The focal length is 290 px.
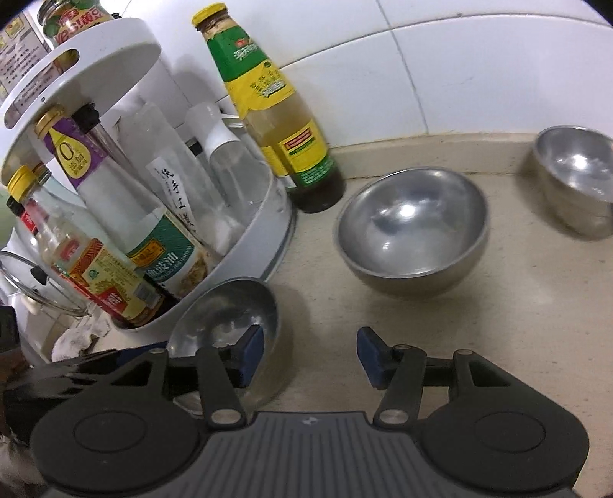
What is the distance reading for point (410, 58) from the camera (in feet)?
0.672

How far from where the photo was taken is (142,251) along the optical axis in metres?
0.221

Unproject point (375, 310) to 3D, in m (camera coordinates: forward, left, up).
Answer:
(0.214, -0.051, -0.034)

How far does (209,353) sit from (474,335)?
162mm

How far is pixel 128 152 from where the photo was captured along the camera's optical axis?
0.808 ft

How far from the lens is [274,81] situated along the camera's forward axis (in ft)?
0.756

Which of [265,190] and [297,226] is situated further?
[297,226]

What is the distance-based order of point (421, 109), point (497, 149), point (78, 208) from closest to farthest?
point (78, 208)
point (497, 149)
point (421, 109)

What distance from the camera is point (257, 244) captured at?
0.889 feet

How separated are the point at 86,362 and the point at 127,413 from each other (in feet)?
0.592

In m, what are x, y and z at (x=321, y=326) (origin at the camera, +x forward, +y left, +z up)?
(0.227, -0.010, -0.049)

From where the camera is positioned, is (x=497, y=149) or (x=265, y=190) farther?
(x=265, y=190)

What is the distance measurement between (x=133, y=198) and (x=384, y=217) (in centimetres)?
21.3

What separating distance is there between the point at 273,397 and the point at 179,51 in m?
0.447

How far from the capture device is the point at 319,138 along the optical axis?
289mm

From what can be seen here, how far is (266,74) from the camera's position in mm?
225

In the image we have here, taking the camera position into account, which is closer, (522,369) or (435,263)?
(522,369)

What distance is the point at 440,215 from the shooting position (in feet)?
0.665

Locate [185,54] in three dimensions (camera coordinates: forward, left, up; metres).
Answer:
(0.292, 0.175, 0.299)

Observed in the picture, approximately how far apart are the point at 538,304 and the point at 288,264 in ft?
0.772

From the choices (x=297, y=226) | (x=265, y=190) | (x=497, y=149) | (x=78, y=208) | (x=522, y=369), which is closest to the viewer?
(x=522, y=369)

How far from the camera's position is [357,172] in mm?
339

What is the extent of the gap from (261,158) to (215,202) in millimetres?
100
